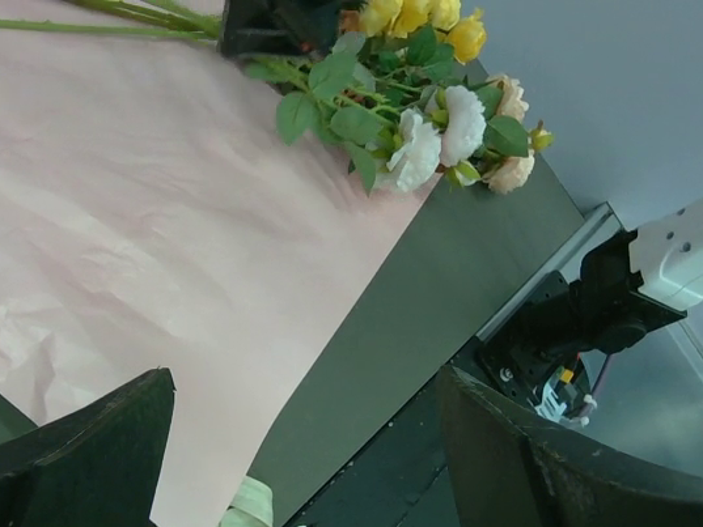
> Were the pink paper at 98,216 exchanged with an item placed at the very middle of the picture, in which direction, right or left, would the pink paper at 98,216 be carried?
Right
> After a vertical flip of this frame, where would the pink paper at 98,216 appear: right or left?
Left
